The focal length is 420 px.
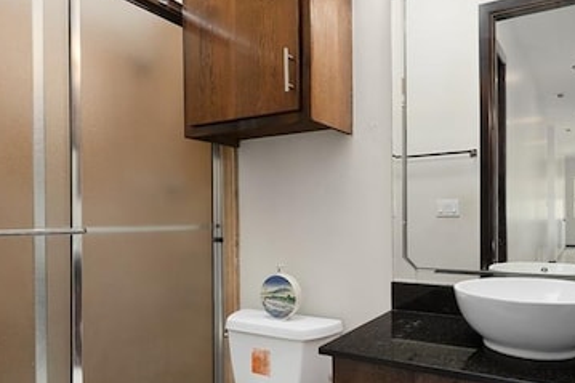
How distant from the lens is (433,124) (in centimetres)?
153

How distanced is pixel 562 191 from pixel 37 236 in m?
1.74

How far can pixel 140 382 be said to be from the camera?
175 centimetres

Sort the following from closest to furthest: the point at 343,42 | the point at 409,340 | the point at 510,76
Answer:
the point at 409,340
the point at 510,76
the point at 343,42

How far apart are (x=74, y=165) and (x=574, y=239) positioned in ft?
5.65

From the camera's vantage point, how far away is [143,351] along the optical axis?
178cm

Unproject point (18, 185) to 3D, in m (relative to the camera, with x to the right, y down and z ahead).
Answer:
(-0.85, -0.01, 1.48)

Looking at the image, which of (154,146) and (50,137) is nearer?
(50,137)

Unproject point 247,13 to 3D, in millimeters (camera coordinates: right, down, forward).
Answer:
(-130, -633, 1610)

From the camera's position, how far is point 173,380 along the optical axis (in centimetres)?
187

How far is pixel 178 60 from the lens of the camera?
79.0 inches

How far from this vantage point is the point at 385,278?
5.16 ft

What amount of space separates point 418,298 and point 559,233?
53cm

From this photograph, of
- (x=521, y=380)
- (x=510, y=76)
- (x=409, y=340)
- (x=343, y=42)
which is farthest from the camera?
(x=343, y=42)

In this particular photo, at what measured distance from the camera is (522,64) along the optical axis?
1.37 metres

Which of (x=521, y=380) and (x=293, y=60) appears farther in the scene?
(x=293, y=60)

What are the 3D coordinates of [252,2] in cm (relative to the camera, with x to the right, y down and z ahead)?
(-11, -67, 160)

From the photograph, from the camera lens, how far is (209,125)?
1.73m

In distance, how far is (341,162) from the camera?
172 centimetres

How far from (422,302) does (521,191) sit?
0.52 meters

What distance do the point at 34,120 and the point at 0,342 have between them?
0.72 meters

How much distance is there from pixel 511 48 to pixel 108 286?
171 cm
